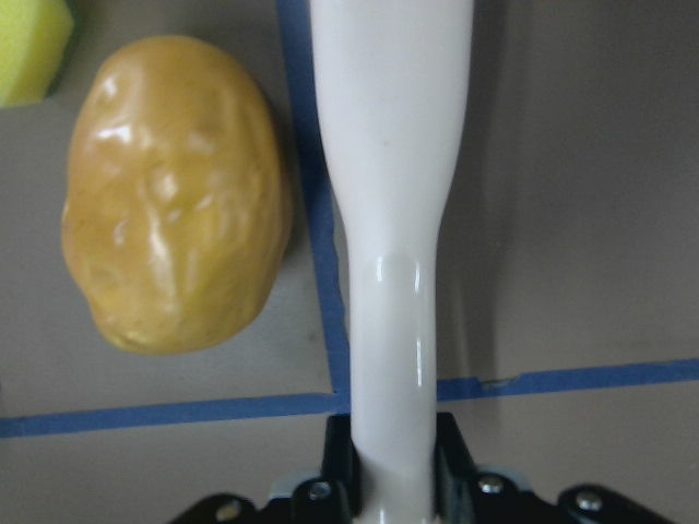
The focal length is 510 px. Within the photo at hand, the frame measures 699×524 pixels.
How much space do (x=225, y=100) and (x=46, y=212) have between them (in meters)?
0.10

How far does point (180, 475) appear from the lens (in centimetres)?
22.2

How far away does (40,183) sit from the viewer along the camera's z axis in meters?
0.19

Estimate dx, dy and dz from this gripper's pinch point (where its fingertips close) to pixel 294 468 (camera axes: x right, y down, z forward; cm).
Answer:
(-3.7, 3.1, 5.8)

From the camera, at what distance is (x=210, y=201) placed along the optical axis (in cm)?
14.1

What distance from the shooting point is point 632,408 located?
0.20 metres

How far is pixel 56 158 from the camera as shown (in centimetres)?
18.2

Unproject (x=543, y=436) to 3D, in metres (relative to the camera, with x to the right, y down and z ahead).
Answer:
(0.079, 0.071, 0.209)

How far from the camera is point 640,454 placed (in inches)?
8.26

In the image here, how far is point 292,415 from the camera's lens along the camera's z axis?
0.21 metres

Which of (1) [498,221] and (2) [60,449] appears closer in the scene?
(1) [498,221]

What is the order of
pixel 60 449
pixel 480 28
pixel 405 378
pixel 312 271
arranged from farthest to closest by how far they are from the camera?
pixel 60 449, pixel 312 271, pixel 480 28, pixel 405 378

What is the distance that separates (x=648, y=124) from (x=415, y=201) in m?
0.10

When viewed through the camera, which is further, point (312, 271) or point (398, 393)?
point (312, 271)

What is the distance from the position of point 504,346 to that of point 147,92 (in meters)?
0.15

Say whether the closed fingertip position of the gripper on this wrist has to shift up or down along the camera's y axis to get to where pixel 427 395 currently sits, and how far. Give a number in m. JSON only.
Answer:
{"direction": "up", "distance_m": 0.024}

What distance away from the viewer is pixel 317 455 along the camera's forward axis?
21.6 centimetres

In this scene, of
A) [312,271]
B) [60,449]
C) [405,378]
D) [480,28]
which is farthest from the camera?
[60,449]

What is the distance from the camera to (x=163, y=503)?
228 millimetres

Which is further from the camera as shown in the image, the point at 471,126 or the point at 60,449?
the point at 60,449

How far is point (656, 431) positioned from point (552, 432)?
42 mm

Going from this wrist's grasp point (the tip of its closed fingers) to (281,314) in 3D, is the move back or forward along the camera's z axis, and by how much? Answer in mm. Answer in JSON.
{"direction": "forward", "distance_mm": 37}

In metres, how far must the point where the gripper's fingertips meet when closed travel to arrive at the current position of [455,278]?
0.07

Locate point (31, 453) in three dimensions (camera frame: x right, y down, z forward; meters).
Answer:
(-0.141, 0.084, 0.223)

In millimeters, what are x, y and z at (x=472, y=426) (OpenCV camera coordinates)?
(50, 67, 209)

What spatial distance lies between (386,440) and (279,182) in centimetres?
8.0

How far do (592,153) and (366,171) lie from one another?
0.10 m
